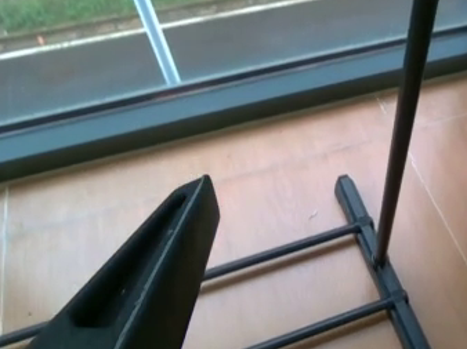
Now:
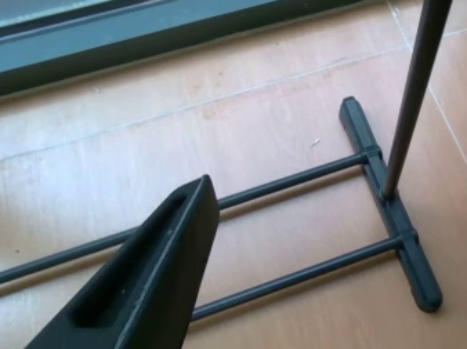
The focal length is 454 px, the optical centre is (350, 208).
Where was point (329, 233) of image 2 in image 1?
[325, 297]
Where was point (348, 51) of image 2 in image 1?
[342, 137]
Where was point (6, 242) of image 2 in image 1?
[20, 305]
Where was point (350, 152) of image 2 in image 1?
[344, 222]
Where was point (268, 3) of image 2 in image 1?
[273, 98]
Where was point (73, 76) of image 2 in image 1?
[98, 158]
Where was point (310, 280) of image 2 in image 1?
[306, 341]
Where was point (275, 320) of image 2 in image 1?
out of view
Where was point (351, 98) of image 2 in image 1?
[345, 176]
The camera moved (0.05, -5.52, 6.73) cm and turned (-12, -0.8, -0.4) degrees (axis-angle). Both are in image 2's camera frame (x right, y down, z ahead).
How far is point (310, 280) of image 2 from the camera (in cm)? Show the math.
Match in image 1: (306, 341)
Lens distortion: small
Without the rotation = (306, 341) rotated by (12, 0.8, 0.4) degrees = (313, 242)
Shift in y = 242 - 280 = -38 px
Pixels from centre = 242 - 208 = 34 px
Depth = (focal length × move down - pixels from centre × move ahead) / shift = (454 × (-5.52) - 34 × 6.73) / (-38) = (-2506.08 - 228.82) / (-38) = -2734.9 / (-38) = 72.0 cm
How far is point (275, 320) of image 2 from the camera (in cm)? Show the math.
Match in image 1: out of view, so can't triangulate
Depth ≈ 70.3 cm
